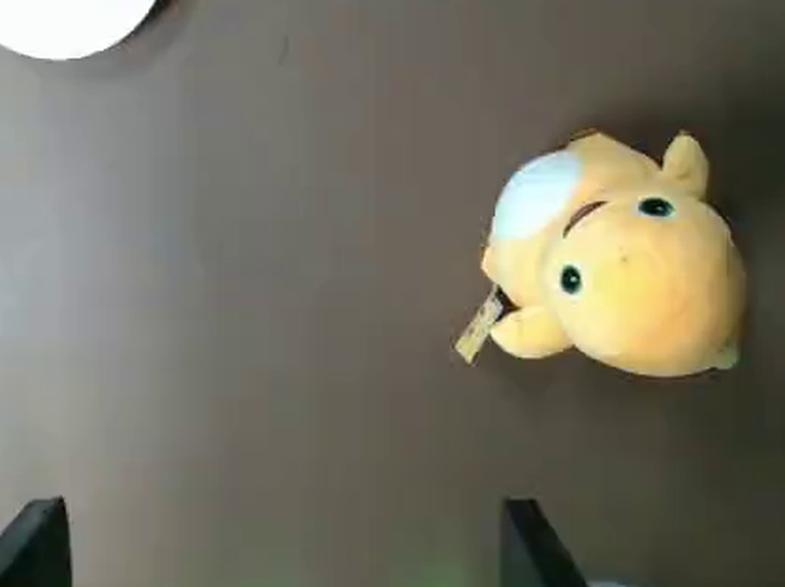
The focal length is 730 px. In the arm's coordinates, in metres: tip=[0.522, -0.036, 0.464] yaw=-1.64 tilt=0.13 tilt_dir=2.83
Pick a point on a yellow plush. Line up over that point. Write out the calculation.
Yellow plush: at (616, 266)
Spot straight below the gripper: (340, 184)
Offset right in the picture ≈ 0.152 m
Offset up in the picture ≈ -0.012 m
Picture right, in the arm's axes = (cos(yaw), sin(yaw)) = (cos(-1.64), sin(-1.64)) = (-0.069, -0.998)
Picture up, in the arm's axes = (-sin(yaw), cos(yaw)) = (0.998, -0.069)
Move = offset right · picture right + offset up · picture up = 0.152 · (-0.069, -0.998) + (-0.012) · (0.998, -0.069) = (-0.022, -0.151) m
Target = tip + move = (0.522, -0.036) + (-0.022, -0.151) = (0.500, -0.187) m
Length of the move = √((-0.022)² + (-0.151)²) = 0.153 m
Lined up before the move (within 0.02 m)? 0.153 ≥ 0.02, so no
